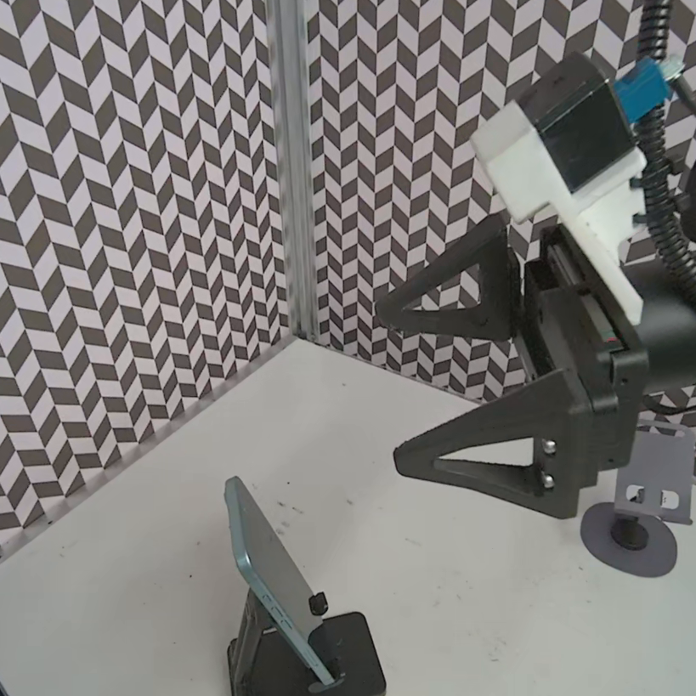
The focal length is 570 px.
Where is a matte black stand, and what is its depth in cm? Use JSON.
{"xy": [281, 695], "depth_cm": 42.2}
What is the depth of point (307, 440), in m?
0.652
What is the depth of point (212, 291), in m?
0.700
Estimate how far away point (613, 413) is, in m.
0.220
